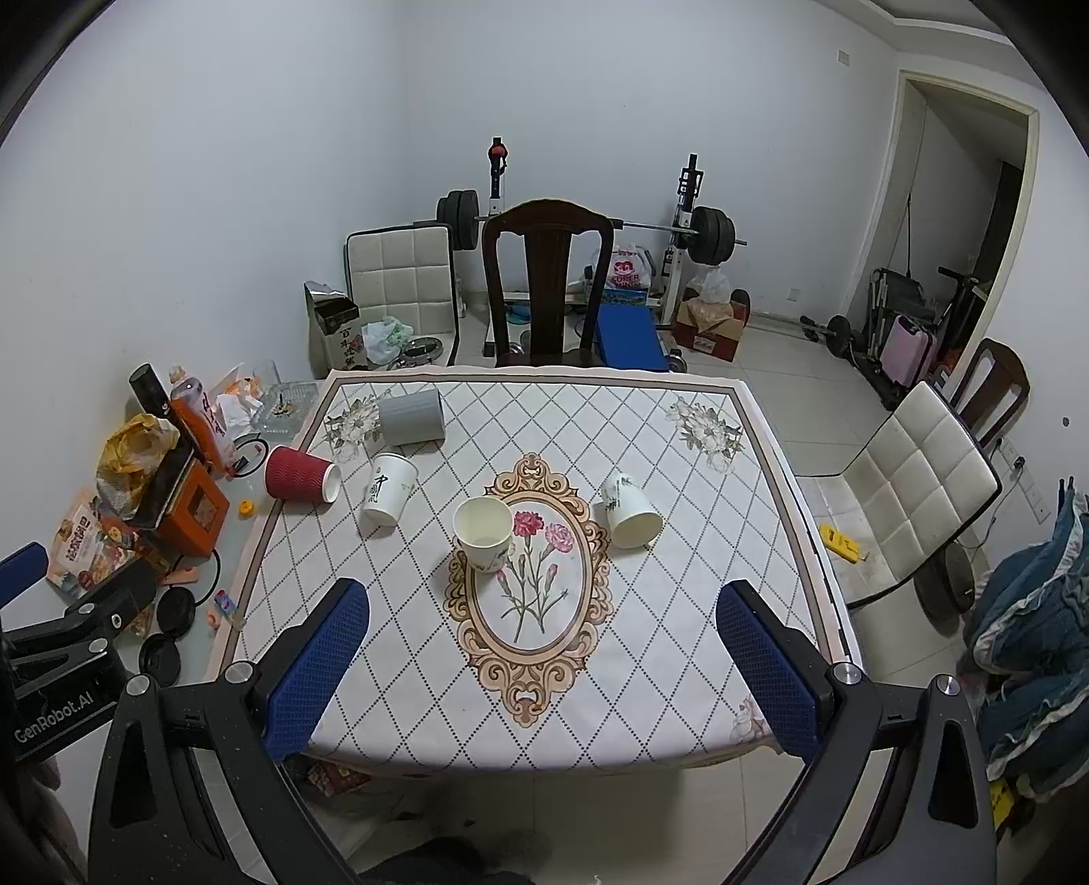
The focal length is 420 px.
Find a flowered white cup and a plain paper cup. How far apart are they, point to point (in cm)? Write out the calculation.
Flowered white cup: at (629, 511), depth ≈ 52.7 cm
Plain paper cup: at (483, 532), depth ≈ 49.3 cm
Difference in the image plane ≈ 18.2 cm
Depth difference = 52.7 - 49.3 = 3.4 cm
Straight-line distance = √(difference in the image plane² + depth difference²) = √(18.2² + 3.4²) = 18.5 cm
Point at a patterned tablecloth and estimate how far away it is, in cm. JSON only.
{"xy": [612, 436], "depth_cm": 71.2}
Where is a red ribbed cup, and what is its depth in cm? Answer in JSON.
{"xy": [299, 474], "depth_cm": 55.0}
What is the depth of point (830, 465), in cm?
164.7
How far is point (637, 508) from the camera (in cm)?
53.0
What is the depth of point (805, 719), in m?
0.06
